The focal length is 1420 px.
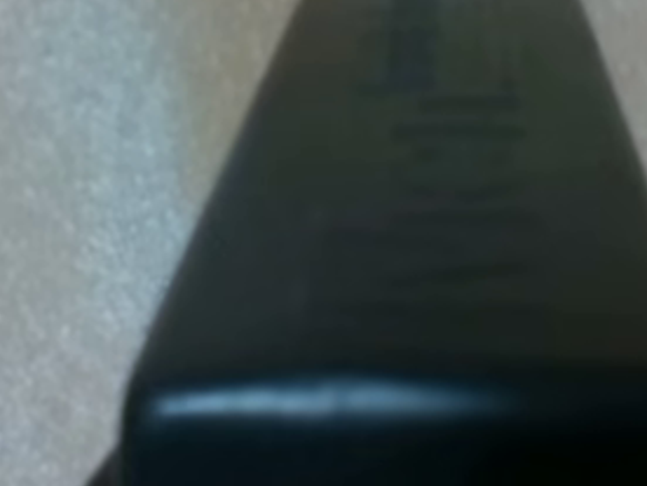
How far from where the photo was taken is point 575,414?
81 mm

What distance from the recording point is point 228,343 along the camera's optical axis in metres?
0.085

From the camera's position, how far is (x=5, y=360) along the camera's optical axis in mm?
200

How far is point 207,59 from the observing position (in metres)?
0.177

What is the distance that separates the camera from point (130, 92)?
7.12 inches

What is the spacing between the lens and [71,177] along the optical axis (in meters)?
0.187

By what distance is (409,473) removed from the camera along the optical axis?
3.24 inches

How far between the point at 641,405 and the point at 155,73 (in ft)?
0.362

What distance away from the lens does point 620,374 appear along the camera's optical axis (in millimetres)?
81

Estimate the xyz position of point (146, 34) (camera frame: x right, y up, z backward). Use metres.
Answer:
(-0.022, 0.026, -0.177)

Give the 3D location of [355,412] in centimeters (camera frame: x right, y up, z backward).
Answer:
(0.2, -1.0, -8.2)

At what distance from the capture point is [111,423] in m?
0.201

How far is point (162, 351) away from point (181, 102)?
0.323ft

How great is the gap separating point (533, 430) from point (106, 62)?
0.111m

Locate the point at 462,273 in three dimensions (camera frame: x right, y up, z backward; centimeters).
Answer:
(0.9, -0.2, -9.2)

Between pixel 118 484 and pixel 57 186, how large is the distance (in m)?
0.108
